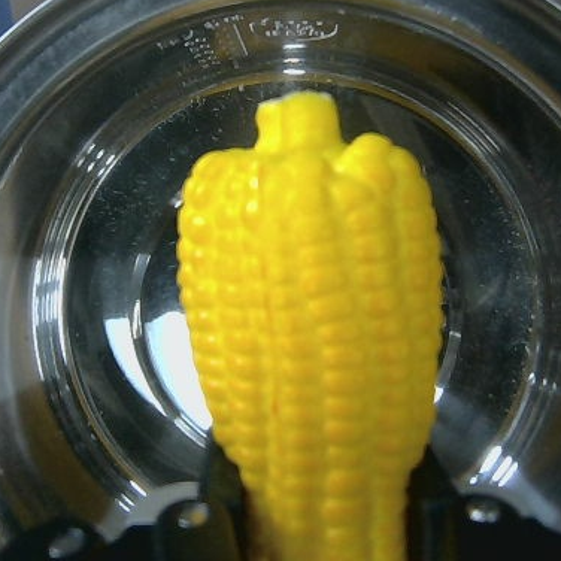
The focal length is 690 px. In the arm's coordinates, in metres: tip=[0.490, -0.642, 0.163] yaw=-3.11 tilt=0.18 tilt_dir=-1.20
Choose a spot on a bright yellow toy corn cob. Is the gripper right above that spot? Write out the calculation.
Bright yellow toy corn cob: at (309, 246)
Spot straight below the gripper: (312, 452)
Error right in the image ≈ 0.000 m
Error up in the image ≈ 0.047 m
Image right, in the arm's axes = (cos(yaw), sin(yaw)) = (cos(-3.11), sin(-3.11)) = (-1.000, -0.032)
Image up, in the arm's axes = (-sin(yaw), cos(yaw)) = (0.032, -1.000)
Move = error right × image right + error up × image up = 0.000 × (-1.000, -0.032) + 0.047 × (0.032, -1.000) = (0.002, -0.047) m
New position = tip + move = (0.490, -0.642) + (0.002, -0.047) = (0.492, -0.689) m
Distance to move = √(0.002² + (-0.047)²) = 0.047 m
Lined up (within 0.02 m)? 0.047 ≥ 0.02, so no
